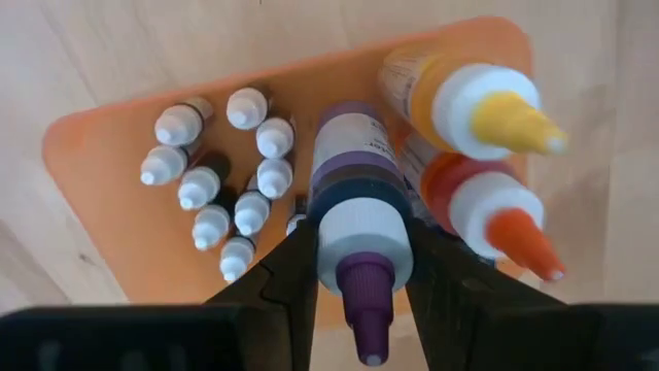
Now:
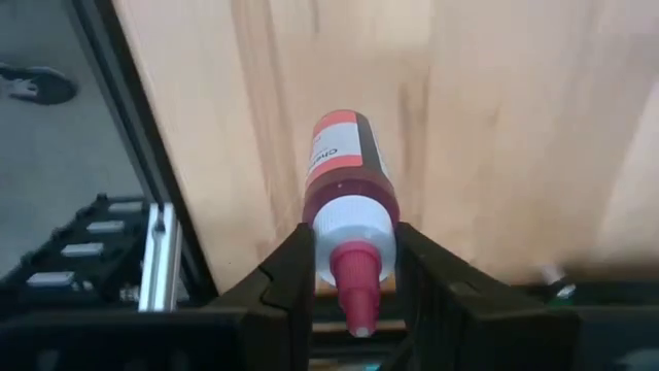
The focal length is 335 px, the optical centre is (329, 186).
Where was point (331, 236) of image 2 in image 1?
moved
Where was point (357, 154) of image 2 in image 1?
moved
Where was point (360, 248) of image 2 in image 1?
moved
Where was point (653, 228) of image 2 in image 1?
out of view
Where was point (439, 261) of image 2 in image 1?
on the gripper
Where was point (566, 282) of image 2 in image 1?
out of view
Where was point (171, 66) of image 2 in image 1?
out of view
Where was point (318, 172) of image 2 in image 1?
moved
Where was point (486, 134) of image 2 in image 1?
out of view
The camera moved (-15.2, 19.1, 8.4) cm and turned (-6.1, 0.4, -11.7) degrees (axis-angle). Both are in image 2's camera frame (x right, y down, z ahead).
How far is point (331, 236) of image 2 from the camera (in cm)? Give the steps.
Match in image 1: it moved, so can't triangulate
Depth ≈ 9.5 cm
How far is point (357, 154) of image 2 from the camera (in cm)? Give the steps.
Match in image 1: it moved, so can't triangulate
Depth ≈ 12.2 cm
